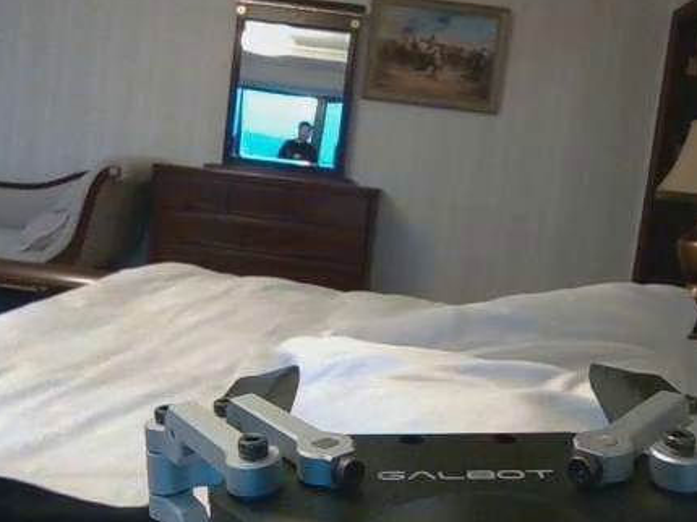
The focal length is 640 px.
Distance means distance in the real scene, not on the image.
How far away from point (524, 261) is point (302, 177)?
1373 mm

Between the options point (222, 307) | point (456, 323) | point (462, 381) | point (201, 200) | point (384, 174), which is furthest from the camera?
point (384, 174)

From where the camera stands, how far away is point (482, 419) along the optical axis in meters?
0.402

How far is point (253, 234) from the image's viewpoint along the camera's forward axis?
3297 mm

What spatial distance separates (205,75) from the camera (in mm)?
3678

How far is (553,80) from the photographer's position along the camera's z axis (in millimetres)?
3547

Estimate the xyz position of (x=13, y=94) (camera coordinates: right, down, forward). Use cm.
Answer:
(-187.9, -94.3, 376.6)

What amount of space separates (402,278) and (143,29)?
6.664 feet

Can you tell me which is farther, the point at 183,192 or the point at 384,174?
the point at 384,174

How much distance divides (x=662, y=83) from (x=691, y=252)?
1.566m

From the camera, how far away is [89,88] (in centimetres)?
373.3

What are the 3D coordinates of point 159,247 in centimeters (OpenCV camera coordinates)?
(-94.5, -7.4, 335.2)

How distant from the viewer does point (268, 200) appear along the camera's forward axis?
3273 mm

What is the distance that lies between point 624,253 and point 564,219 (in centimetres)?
41.4

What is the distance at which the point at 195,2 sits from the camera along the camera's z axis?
11.918 ft

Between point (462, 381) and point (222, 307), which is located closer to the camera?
point (462, 381)

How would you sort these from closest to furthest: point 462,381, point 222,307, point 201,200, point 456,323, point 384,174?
point 462,381, point 456,323, point 222,307, point 201,200, point 384,174

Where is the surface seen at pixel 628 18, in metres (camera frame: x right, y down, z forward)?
(1.603, -1.392, 3.475)

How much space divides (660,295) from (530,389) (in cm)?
89.9

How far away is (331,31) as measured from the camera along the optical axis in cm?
357.4

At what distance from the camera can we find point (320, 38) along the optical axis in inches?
141.00

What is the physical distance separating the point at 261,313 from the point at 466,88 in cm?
259.0

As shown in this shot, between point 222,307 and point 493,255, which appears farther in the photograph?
point 493,255
